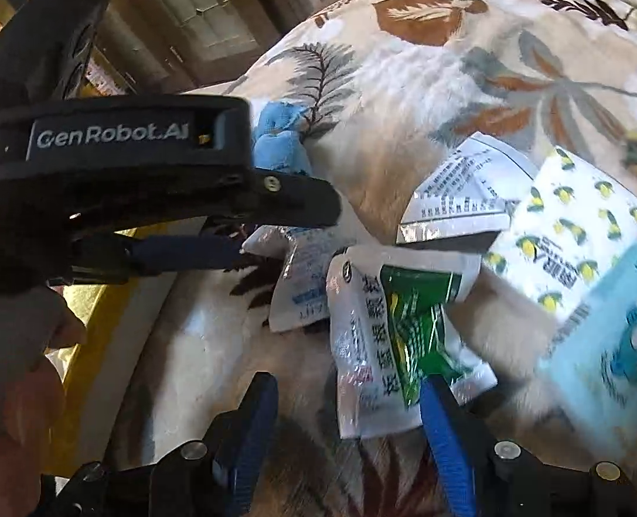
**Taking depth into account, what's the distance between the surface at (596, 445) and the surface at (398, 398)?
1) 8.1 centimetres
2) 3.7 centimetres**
1

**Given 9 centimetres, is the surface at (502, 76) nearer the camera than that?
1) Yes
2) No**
2

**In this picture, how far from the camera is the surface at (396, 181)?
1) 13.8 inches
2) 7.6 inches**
2

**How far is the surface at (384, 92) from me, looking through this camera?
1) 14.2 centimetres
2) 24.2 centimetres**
2

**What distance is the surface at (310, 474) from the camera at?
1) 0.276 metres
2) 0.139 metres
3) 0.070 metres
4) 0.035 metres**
2

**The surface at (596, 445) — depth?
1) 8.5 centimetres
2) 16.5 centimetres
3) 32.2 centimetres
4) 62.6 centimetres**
1

